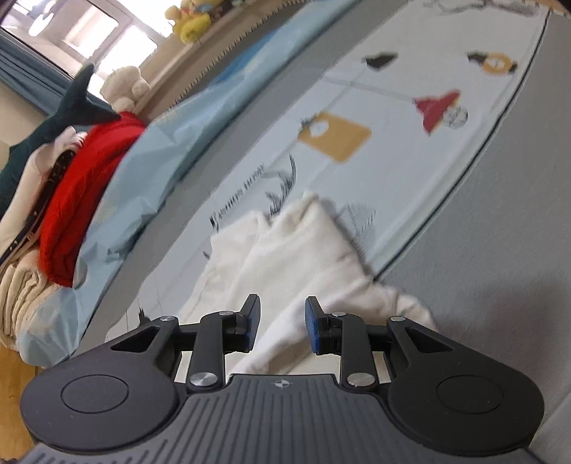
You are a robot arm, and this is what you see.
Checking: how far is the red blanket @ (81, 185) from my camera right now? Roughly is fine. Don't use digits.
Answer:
twenty-two inches
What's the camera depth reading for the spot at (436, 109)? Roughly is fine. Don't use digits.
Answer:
ten inches
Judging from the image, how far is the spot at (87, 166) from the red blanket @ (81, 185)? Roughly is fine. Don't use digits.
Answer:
two inches
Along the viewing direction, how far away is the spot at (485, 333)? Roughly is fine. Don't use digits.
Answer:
six inches
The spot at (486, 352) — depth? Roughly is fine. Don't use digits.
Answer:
six inches
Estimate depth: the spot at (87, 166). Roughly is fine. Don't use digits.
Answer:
twenty-two inches
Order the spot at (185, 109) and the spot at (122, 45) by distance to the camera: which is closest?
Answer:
the spot at (185, 109)
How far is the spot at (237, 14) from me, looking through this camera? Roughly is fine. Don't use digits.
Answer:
thirty-three inches
